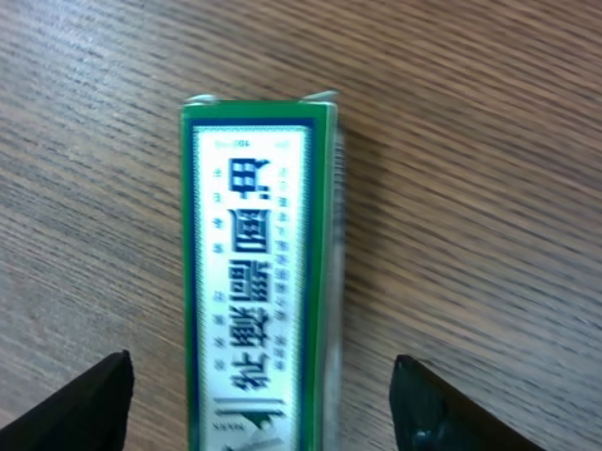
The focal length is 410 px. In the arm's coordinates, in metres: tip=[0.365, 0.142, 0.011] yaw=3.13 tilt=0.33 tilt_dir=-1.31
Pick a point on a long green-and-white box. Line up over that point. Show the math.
Long green-and-white box: at (264, 276)
Going straight down, the gripper lands at: (259, 373)
Offset right in the picture ≈ 0.001 m
Offset up in the picture ≈ 0.025 m
Picture right, in the arm's axes = (cos(yaw), sin(yaw)) = (cos(3.13), sin(3.13)) = (-1.000, 0.012)
Picture up, in the arm's axes = (-sin(yaw), cos(yaw)) = (-0.012, -1.000)
Move = offset right · picture right + offset up · picture up = 0.001 · (-1.000, 0.012) + 0.025 · (-0.012, -1.000) = (-0.001, -0.025) m
Target = tip + move = (0.365, 0.142) + (-0.001, -0.025) = (0.364, 0.117) m
Distance to move = √((-0.001)² + (-0.025)²) = 0.025 m
Lined up to begin with (within 0.02 m)? 0.025 ≥ 0.02, so no
